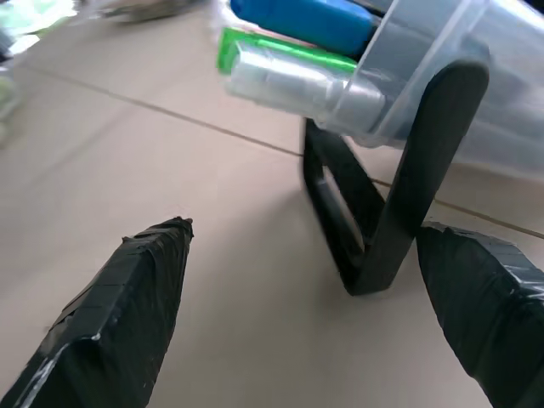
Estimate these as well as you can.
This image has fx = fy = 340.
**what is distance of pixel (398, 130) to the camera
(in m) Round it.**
0.09

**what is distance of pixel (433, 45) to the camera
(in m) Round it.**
0.07

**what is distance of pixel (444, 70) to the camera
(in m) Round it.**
0.07

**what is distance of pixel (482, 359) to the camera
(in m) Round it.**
0.07

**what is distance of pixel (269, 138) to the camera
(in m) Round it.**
0.21

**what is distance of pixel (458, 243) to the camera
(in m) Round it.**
0.08

